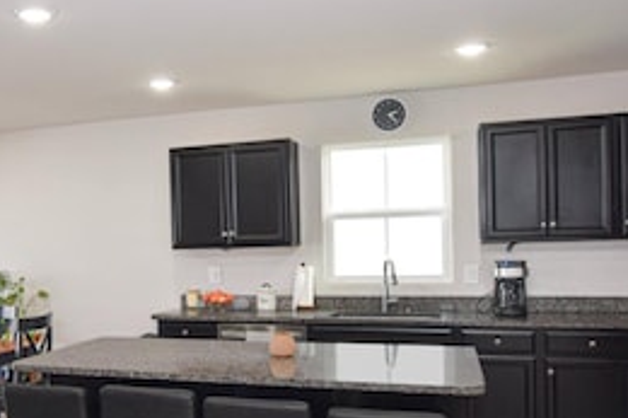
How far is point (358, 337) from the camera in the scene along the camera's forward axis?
16.2 ft

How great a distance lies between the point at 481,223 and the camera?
17.2 ft

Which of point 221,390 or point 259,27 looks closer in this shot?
point 221,390

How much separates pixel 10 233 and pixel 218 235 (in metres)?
2.10

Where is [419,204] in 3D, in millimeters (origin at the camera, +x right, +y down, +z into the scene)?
(704, -21, 5617)

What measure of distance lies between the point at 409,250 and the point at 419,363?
98.4 inches

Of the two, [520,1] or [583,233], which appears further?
[583,233]

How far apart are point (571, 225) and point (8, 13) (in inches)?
144

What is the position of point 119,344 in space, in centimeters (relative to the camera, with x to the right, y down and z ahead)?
(-97, 68, 357)

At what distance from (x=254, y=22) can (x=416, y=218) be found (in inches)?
96.4

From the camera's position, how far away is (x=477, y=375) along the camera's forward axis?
115 inches

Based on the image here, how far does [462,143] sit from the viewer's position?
5537 millimetres

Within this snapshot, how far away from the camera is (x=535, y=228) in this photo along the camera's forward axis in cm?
514

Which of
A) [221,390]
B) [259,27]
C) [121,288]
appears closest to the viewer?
[221,390]

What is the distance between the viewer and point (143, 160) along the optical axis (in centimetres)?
590

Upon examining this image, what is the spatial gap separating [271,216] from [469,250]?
1.38 m

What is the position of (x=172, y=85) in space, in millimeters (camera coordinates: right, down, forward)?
(-930, -799, 4784)

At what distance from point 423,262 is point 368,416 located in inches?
120

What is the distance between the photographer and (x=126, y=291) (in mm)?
5918

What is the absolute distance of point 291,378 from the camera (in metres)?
2.79

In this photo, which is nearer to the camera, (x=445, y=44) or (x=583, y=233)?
(x=445, y=44)

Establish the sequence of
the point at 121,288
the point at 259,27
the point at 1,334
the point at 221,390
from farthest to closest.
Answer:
the point at 121,288, the point at 1,334, the point at 259,27, the point at 221,390

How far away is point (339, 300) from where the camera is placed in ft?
18.3
